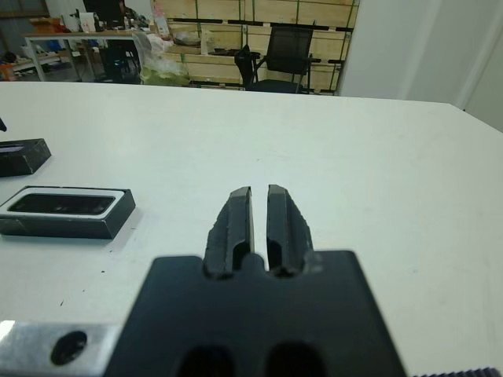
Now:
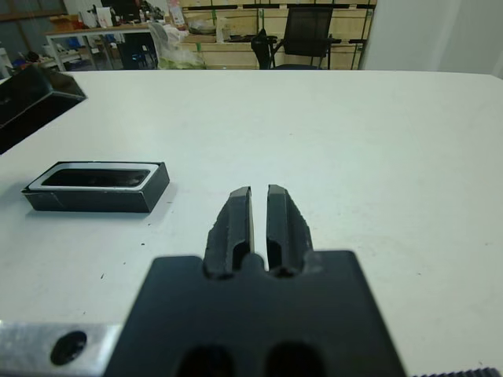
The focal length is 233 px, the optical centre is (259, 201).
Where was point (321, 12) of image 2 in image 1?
[302, 33]
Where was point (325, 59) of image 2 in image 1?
[305, 77]
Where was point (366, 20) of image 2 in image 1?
[344, 42]
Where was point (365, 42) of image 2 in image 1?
[343, 63]
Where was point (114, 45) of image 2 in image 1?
[96, 49]
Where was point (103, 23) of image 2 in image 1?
[85, 28]
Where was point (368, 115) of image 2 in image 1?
[331, 143]
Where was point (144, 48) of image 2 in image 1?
[127, 54]
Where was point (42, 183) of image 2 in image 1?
[8, 208]
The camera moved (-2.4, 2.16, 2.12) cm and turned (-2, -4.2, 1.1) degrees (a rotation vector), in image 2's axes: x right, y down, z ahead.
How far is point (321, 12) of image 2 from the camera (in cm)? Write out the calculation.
In image 1: (302, 33)
Lens distortion: small
Without the rotation = (302, 33) rotated by (2, 4.2, -1.1) degrees = (318, 16)
Parallax in y = 16 − 12 = 4 px, too small to triangulate
Depth ≈ 186.7 cm
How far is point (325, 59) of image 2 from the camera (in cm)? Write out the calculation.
In image 1: (305, 77)
Lens distortion: small
Without the rotation = (305, 77) rotated by (2, 4.2, -1.1) degrees = (322, 63)
Parallax in y = 63 − 59 = 4 px, too small to triangulate
Depth ≈ 214.5 cm
